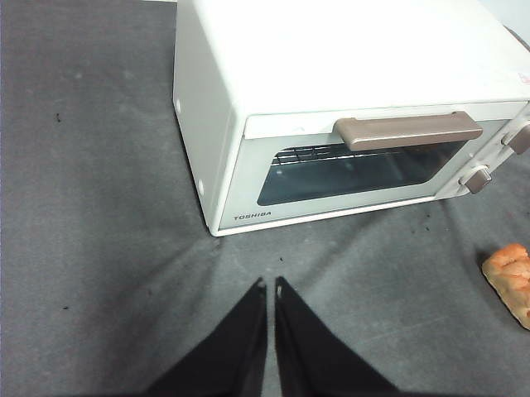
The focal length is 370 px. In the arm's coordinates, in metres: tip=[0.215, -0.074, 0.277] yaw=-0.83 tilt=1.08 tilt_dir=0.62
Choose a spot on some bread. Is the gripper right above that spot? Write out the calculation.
Bread: at (507, 269)
Going straight down, the gripper lands: below the image
Error right in the image ≈ 0.338 m
Error up in the image ≈ 0.172 m
Image right, in the arm's axes = (cos(yaw), sin(yaw)) = (cos(-0.83), sin(-0.83)) = (0.675, -0.738)
Image up, in the arm's axes = (-sin(yaw), cos(yaw)) = (0.738, 0.675)
Move = error right × image right + error up × image up = 0.338 × (0.675, -0.738) + 0.172 × (0.738, 0.675) = (0.355, -0.133) m
New position = tip + move = (0.215, -0.074) + (0.355, -0.133) = (0.570, -0.207) m
Length of the move = √(0.355² + (-0.133)²) = 0.379 m
Lined up (within 0.02 m)? 0.379 ≥ 0.02, so no
